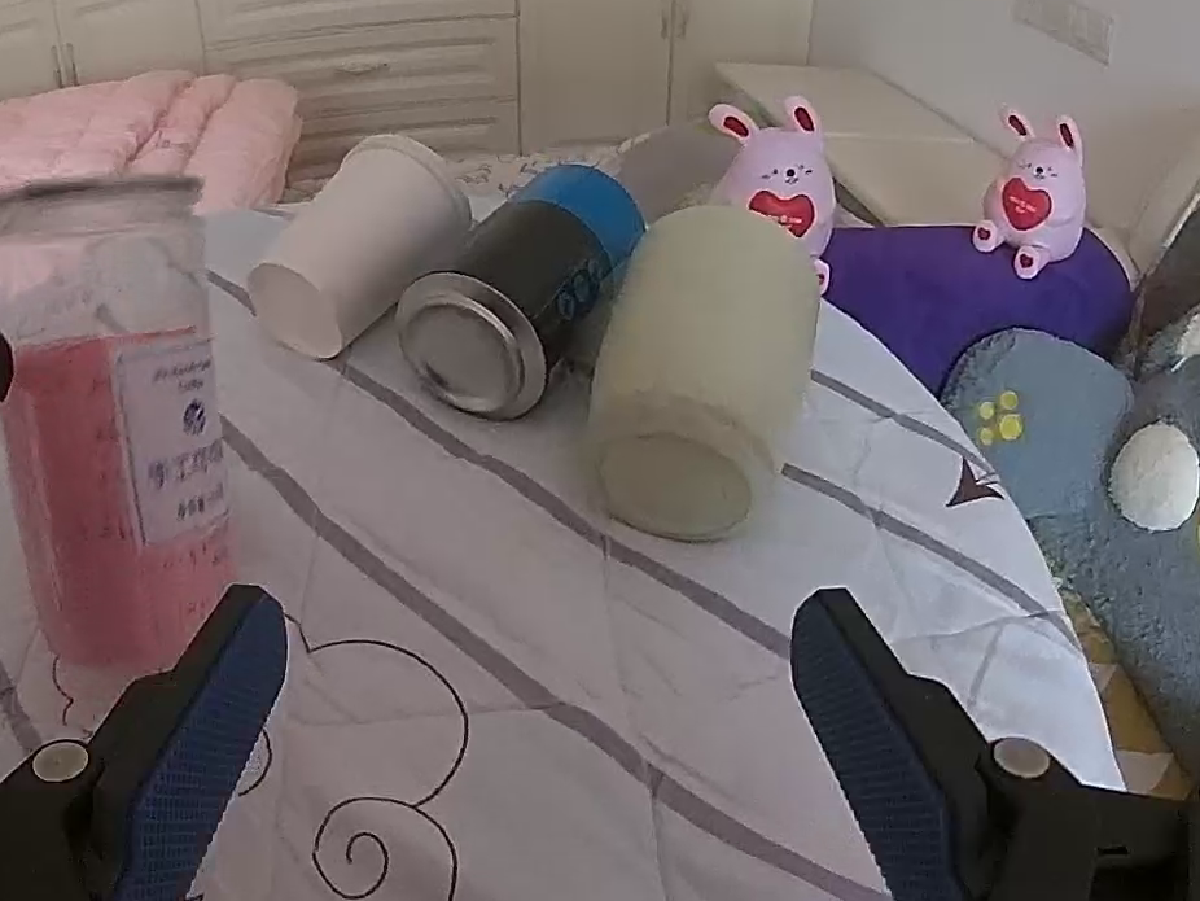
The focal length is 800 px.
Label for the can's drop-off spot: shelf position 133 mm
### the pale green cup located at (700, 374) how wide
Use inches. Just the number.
2.7

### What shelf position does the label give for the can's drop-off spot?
The label gives a shelf position of 133 mm.

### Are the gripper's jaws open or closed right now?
The gripper is open, with its two jaws spread wide apart.

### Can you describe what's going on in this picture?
A gripper reaches over a pale cloth with grey stripes and curly line drawings, where several containers are lying or standing. Behind them are pink long-eared figures, a purple surface, and a puffy pink item in front of white cabinets. Something plush and blue-grey sits off to the right.

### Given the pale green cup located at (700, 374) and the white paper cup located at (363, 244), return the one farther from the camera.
white paper cup

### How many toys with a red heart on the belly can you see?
There are two of them.

